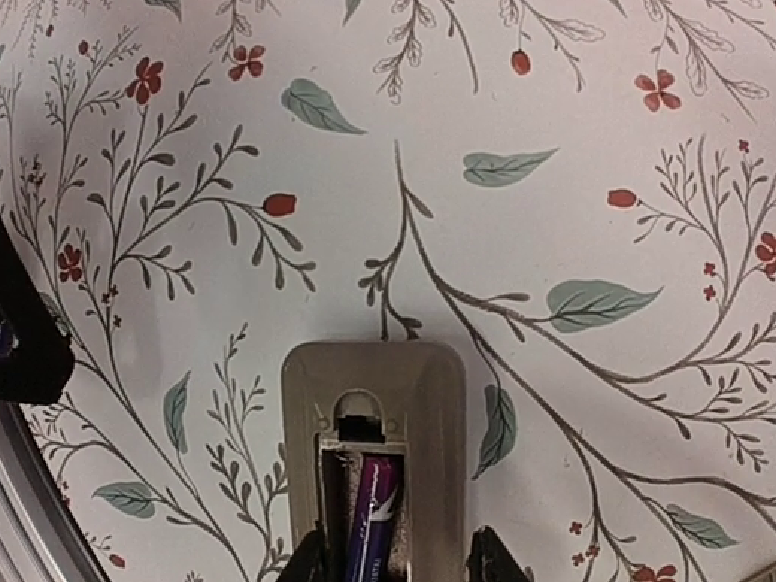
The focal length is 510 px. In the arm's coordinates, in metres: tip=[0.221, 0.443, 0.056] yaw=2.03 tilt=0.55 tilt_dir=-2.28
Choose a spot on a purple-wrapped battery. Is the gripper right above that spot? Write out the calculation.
Purple-wrapped battery: at (381, 475)
Going straight down, the gripper lands at: (421, 507)
Gap right in the picture ≈ -0.010 m
Gap up in the picture ≈ 0.007 m
Picture right, in the arm's axes = (cos(yaw), sin(yaw)) = (cos(2.03), sin(2.03)) = (-0.443, 0.896)
Picture up, in the arm's axes = (-sin(yaw), cos(yaw)) = (-0.896, -0.443)
Move = gap right × picture right + gap up × picture up = -0.010 × (-0.443, 0.896) + 0.007 × (-0.896, -0.443) = (-0.002, -0.012) m
Goal = tip + move = (0.221, 0.443) + (-0.002, -0.012) = (0.219, 0.431) m
Distance to move = √((-0.002)² + (-0.012)²) = 0.012 m
Lined up (within 0.02 m)? 0.012 < 0.02, so yes
